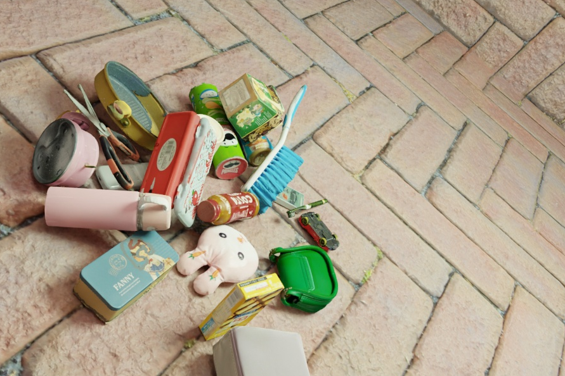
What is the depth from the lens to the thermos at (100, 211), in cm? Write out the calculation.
Edges: (44, 206), (171, 214)
True size across the view ~ 20.7 cm
Size in pixels = sqrt((171 - 44)**2 + (214 - 206)**2) = 127 px
Focal length ~ 580 px
Distance = focal length * true size / size in pixels = 580 * 20.7 / 127 = 94.5 cm
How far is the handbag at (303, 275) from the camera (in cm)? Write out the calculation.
Edges: (270, 250), (335, 296)
True size across the view ~ 15.4 cm
Size in pixels = sqrt((335 - 270)**2 + (296 - 250)**2) = 80 px
Distance = focal length * true size / size in pixels = 580 * 15.4 / 80 = 111.7 cm
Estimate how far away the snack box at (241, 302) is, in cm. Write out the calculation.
Edges: (204, 339), (275, 273)
True size across the view ~ 15.9 cm
Size in pixels = sqrt((275 - 204)**2 + (339 - 273)**2) = 97 px
Distance = focal length * true size / size in pixels = 580 * 15.9 / 97 = 95.1 cm
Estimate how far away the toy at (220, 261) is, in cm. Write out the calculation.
Edges: (194, 290), (250, 242)
True size across the view ~ 13.5 cm
Size in pixels = sqrt((250 - 194)**2 + (290 - 242)**2) = 74 px
Distance = focal length * true size / size in pixels = 580 * 13.5 / 74 = 105.8 cm
